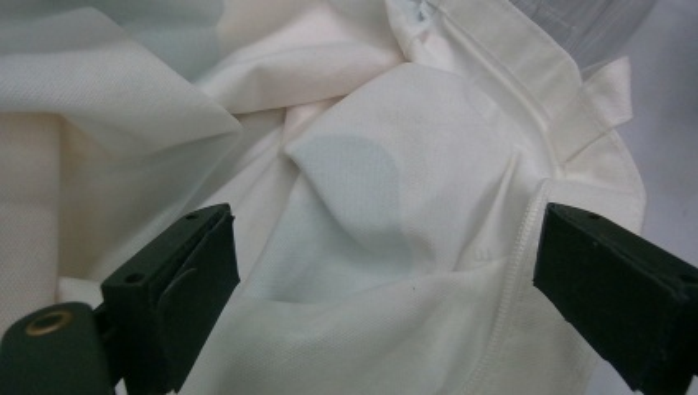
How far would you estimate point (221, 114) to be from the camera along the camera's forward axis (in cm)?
17.2

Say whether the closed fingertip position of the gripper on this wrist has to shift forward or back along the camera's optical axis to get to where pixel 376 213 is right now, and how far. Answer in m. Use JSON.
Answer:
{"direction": "forward", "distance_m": 0.025}

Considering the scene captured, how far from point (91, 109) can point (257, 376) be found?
109 mm

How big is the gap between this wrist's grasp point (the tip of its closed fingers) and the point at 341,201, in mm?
34

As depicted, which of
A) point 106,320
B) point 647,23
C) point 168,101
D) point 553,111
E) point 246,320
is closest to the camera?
point 106,320

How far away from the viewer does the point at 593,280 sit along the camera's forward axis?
0.074m

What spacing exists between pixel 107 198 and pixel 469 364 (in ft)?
0.554

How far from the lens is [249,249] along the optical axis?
0.172m

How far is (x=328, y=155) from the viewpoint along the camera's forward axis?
150 millimetres

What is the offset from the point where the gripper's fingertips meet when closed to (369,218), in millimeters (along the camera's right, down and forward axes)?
(-2, 0, 26)

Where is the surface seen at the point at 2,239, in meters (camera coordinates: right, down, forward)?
(-0.113, 0.014, 0.116)

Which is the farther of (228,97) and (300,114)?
(300,114)

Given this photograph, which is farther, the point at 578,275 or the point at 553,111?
the point at 553,111

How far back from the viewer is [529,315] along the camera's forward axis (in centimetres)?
10.9

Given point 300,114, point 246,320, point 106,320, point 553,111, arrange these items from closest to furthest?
point 106,320 → point 246,320 → point 553,111 → point 300,114

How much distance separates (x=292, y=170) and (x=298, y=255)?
0.062m

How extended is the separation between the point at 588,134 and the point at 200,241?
15.0cm

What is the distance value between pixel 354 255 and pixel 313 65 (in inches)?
4.38

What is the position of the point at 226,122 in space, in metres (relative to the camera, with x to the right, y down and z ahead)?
(-0.061, -0.038, 0.178)

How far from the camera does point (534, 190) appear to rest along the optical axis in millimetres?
130

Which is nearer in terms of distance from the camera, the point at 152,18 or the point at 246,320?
the point at 246,320

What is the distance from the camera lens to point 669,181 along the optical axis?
23.9cm

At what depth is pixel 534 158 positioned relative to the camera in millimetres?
161

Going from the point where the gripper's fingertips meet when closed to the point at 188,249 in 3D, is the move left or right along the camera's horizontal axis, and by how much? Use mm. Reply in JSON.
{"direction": "left", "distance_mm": 44}

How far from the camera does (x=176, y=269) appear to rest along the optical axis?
0.071 meters

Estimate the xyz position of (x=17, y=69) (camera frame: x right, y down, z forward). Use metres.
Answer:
(-0.103, -0.040, 0.110)

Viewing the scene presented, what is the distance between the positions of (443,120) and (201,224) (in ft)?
0.349
